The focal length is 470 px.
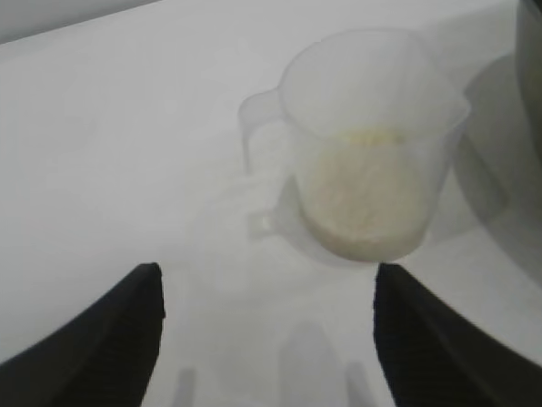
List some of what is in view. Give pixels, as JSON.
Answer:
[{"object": "scoop", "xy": [372, 138]}]

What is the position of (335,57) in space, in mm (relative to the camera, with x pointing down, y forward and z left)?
(-63, 202, -28)

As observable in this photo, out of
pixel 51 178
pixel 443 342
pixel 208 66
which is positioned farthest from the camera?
pixel 208 66

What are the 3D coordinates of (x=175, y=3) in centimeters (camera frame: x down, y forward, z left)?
(-16.9, 39.4, 8.1)

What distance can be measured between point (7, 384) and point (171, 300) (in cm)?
14.1

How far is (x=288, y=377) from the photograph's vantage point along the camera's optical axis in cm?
18.2

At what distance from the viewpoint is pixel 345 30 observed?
0.34 metres

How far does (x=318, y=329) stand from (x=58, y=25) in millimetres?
349

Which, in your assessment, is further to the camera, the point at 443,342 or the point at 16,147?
the point at 16,147

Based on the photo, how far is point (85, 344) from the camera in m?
0.08

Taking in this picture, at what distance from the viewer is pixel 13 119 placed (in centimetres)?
31.0

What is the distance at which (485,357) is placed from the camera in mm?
79

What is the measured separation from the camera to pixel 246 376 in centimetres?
18.4

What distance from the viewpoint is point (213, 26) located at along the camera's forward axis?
0.36 metres

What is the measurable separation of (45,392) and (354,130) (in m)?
0.19

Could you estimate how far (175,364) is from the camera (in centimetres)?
19.0

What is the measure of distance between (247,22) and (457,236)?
0.24 meters

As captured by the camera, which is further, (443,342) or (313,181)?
(313,181)
